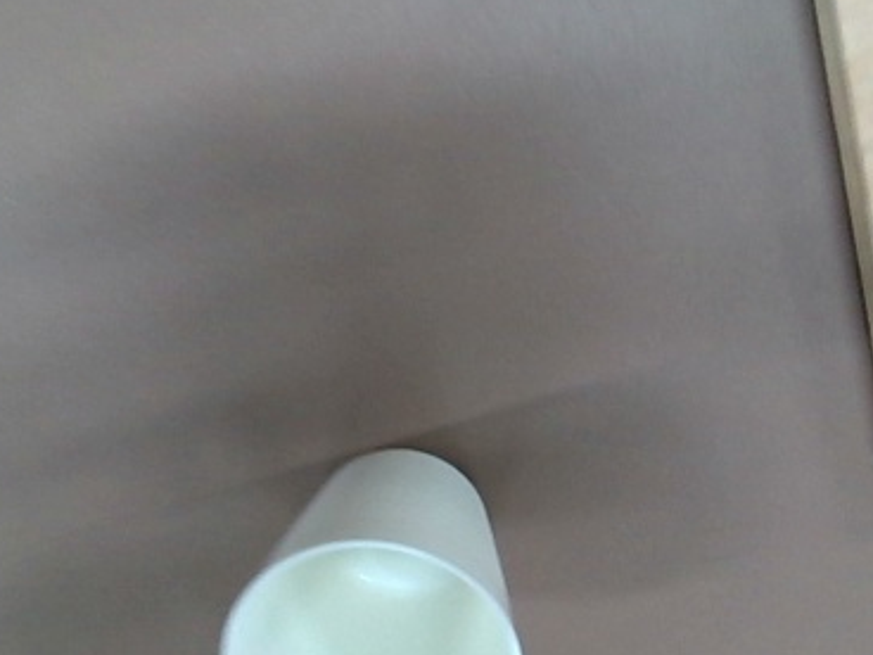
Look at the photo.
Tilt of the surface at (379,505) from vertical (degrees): 8°
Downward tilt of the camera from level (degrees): 74°
